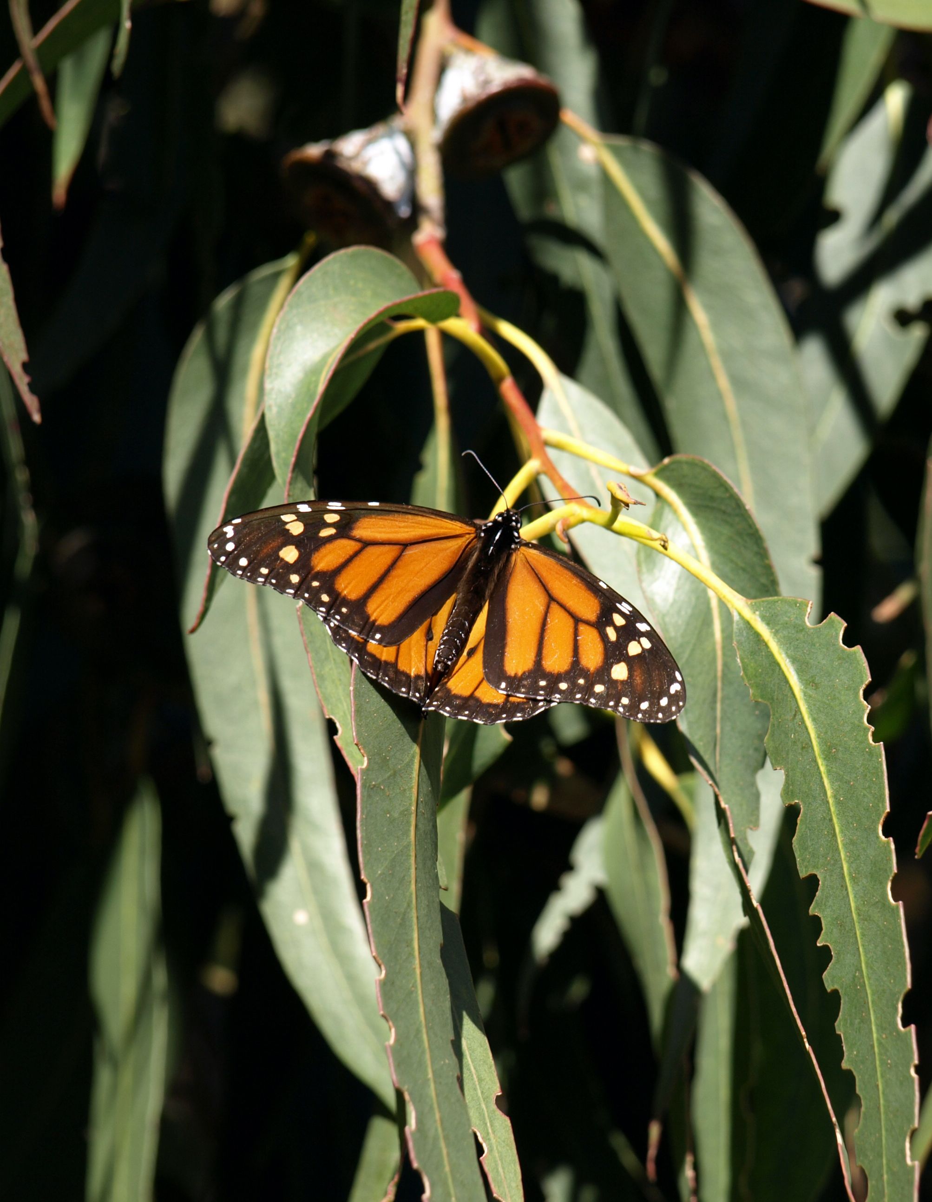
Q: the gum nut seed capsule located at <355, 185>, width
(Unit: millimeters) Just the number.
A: 22
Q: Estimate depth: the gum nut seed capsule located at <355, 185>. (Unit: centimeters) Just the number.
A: 31.7
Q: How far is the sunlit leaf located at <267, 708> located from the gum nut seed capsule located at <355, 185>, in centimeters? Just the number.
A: 9.7
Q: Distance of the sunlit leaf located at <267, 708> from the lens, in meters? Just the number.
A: 0.325
